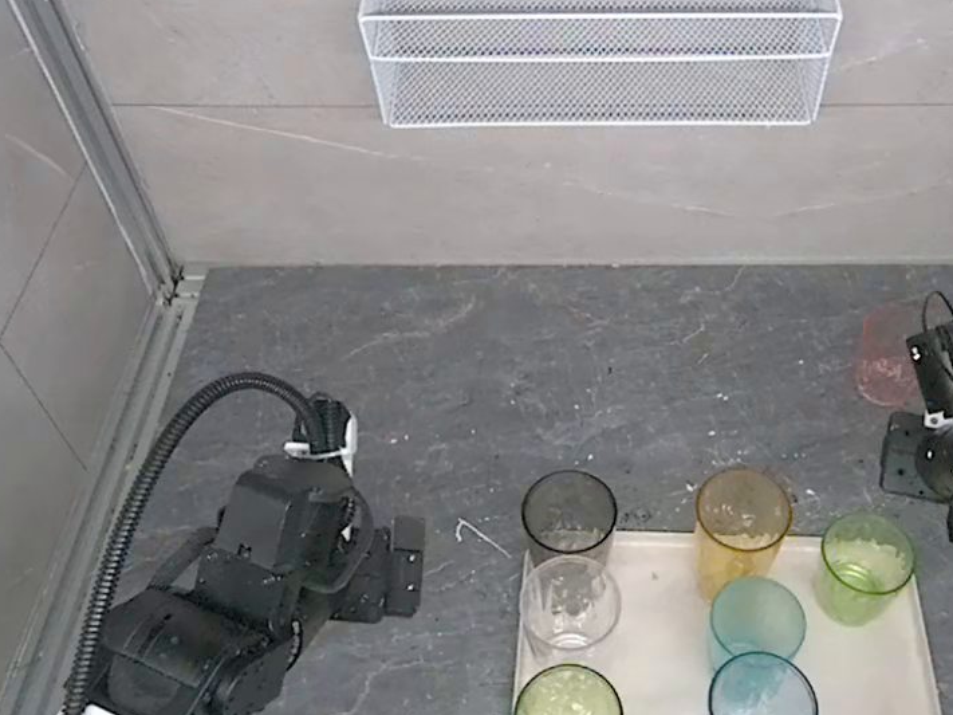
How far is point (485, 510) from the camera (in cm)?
101.5
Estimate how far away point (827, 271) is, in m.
1.241
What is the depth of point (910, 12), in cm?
100.2
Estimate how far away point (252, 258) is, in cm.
126.4
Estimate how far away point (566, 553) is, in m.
0.829
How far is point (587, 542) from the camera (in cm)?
83.6
